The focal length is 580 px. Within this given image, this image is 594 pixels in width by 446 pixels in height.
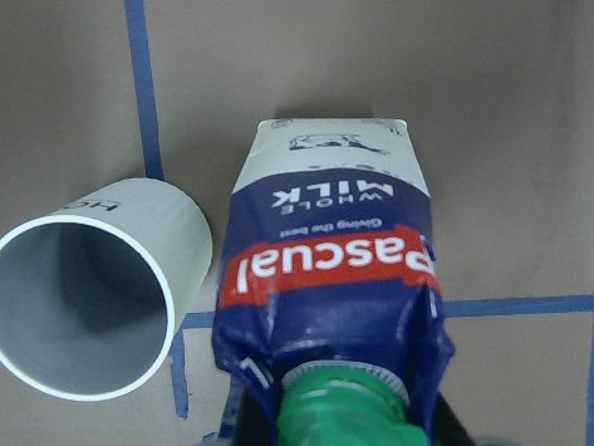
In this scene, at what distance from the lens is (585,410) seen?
0.346 metres

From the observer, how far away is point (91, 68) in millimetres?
309

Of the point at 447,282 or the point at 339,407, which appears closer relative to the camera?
the point at 339,407

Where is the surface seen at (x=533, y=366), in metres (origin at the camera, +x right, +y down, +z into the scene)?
(0.136, 0.083, 0.340)

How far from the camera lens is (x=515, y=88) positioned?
300 millimetres

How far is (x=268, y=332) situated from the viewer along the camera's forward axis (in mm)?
144

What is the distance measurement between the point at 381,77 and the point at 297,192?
14.6 cm

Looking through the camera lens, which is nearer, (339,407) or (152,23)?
(339,407)

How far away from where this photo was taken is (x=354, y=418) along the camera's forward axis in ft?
0.418

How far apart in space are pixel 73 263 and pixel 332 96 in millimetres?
168

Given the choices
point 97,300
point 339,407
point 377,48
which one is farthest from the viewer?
point 97,300

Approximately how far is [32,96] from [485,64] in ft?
0.794

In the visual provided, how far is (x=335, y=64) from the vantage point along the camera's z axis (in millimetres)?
302

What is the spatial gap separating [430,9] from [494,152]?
82 millimetres

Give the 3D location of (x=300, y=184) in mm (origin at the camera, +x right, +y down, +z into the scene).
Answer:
(1, -12, 185)

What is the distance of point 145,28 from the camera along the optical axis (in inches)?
11.90

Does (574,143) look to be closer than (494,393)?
Yes

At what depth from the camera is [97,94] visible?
1.027ft

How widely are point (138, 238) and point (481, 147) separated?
18.3 cm

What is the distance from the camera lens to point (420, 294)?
145 mm

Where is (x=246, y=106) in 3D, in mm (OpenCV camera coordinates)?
(-27, -62, 310)

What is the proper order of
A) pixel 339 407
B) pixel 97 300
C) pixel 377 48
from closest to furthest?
pixel 339 407 → pixel 377 48 → pixel 97 300

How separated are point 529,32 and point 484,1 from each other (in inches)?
1.09
